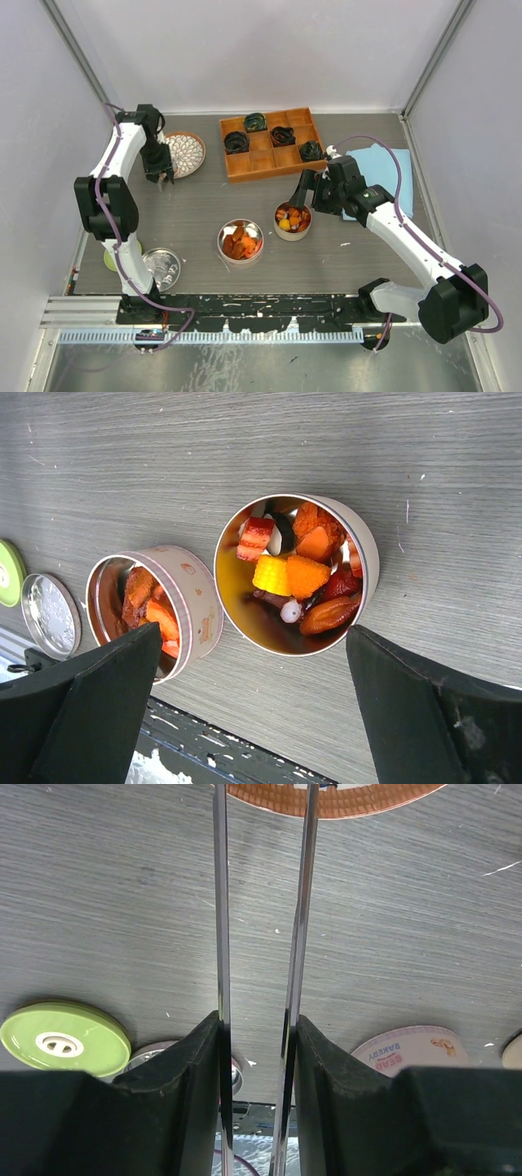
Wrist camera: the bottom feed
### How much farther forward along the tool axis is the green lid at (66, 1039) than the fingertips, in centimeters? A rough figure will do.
7 centimeters.

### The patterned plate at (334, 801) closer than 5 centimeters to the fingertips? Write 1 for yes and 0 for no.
0

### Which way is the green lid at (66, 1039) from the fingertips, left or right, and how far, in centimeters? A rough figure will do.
19 centimeters to the left.

